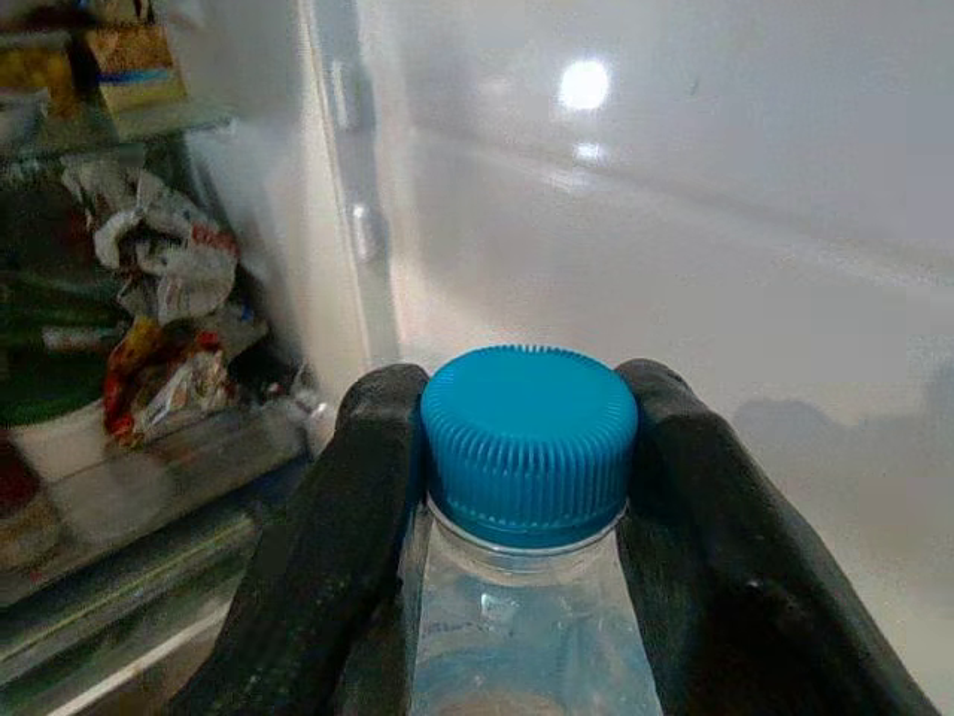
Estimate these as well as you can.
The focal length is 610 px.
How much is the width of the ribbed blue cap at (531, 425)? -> Approximately 25 millimeters.
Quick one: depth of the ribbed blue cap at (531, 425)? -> Approximately 74 millimeters.
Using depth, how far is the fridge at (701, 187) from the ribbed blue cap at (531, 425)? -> Approximately 132 millimeters.
